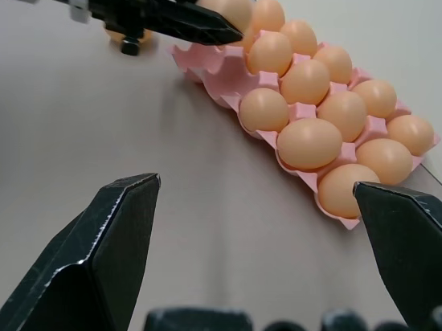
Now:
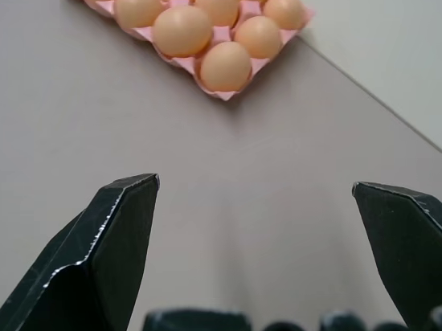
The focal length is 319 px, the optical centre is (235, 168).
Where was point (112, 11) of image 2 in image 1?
[237, 109]
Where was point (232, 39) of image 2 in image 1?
[358, 159]
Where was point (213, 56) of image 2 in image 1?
[338, 177]
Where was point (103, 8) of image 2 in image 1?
[226, 102]
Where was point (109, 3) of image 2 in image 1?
[235, 100]
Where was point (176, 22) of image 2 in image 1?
[306, 136]
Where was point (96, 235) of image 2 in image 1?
on the gripper
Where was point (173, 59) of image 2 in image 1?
[295, 172]
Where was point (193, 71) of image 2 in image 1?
[316, 190]
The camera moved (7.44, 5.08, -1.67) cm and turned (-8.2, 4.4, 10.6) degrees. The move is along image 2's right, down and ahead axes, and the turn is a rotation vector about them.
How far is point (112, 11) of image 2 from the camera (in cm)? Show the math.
In image 1: (237, 109)
Lens distortion: small
Corrected for the turn = (237, 109) rotated by (8.2, -4.4, -10.6) degrees = (196, 63)
Parallax in x = 196 - 112 = 84 px
Pixels from centre = 196 - 235 = -39 px
Depth = (focal length * move right - pixels from centre * move ahead) / parallax = (319 * 7.44 - (-39) * (-1.67)) / 84 = (2373.36 - 65.13) / 84 = 2308.23 / 84 = 27.5 cm
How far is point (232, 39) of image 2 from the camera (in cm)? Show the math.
In image 1: (358, 159)
Lens distortion: small
Corrected for the turn = (358, 159) rotated by (8.2, -4.4, -10.6) degrees = (325, 94)
Parallax in x = 325 - 232 = 93 px
Pixels from centre = 325 - 235 = 90 px
Depth = (focal length * move right - pixels from centre * move ahead) / parallax = (319 * 7.44 - 90 * (-1.67)) / 93 = (2373.36 - (-150.3)) / 93 = 2523.66 / 93 = 27.1 cm
